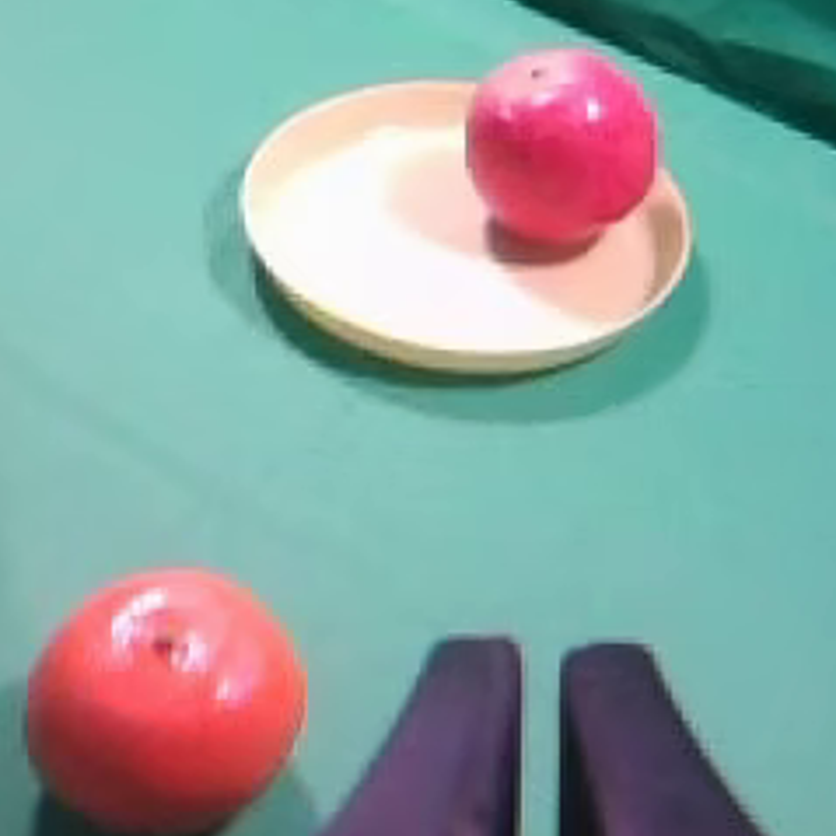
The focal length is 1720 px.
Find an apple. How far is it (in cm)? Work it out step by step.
Position in the image: (169, 683)
Endpoints: (66, 802), (261, 607)
Size in pixels = √((261 - 66)² + (802 - 607)²) = 276 px
Real size ≈ 7.4 cm
Depth = focal length · real size / size in pixels = 1720 · 7.4 / 276 = 46.1 cm
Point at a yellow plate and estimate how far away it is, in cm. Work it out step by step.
Position in the image: (365, 211)
Endpoints: (264, 146), (643, 319)
Size in pixels = √((643 - 264)² + (319 - 146)²) = 417 px
Real size ≈ 18.1 cm
Depth = focal length · real size / size in pixels = 1720 · 18.1 / 417 = 74.7 cm
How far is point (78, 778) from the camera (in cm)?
47.0
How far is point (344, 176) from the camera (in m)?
0.752
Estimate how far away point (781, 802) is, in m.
0.531
